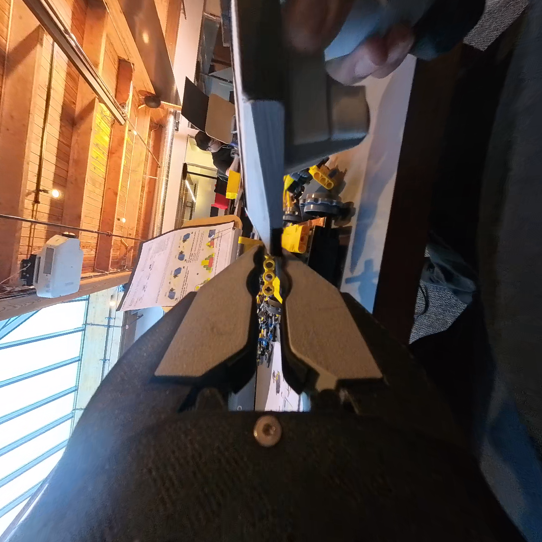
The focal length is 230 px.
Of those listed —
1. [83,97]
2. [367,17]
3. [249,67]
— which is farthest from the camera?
[83,97]

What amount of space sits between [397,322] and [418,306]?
2.895 ft

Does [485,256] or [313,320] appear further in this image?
[485,256]

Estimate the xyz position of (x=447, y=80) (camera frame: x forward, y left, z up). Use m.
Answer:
(0.144, -0.111, 0.120)

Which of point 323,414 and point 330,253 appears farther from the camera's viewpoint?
point 330,253

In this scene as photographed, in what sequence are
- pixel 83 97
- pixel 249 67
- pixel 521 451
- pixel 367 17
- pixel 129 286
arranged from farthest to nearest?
pixel 83 97, pixel 129 286, pixel 521 451, pixel 367 17, pixel 249 67

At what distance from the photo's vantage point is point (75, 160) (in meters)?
3.920

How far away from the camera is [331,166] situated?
24.2 cm

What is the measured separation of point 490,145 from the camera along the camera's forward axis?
12.0cm

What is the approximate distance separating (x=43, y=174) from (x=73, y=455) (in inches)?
193.75

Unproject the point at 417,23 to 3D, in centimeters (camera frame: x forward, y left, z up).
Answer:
(11.1, -7.1, 12.0)

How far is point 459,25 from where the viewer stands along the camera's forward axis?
4.40 inches

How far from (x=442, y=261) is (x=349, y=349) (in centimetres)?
30.4

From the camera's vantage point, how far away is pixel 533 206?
0.093m

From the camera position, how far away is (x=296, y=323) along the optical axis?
8.1 cm

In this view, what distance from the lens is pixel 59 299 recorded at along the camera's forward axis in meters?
3.158

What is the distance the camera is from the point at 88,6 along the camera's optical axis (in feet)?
12.530

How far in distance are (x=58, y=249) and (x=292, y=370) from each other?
141.81 inches

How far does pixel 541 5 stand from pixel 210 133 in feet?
6.947

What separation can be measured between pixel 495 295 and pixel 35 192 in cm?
482.0

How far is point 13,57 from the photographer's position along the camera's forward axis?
265.1cm

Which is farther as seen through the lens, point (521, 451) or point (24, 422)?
point (24, 422)

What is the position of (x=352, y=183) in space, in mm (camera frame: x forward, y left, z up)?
(196, -70, 75)
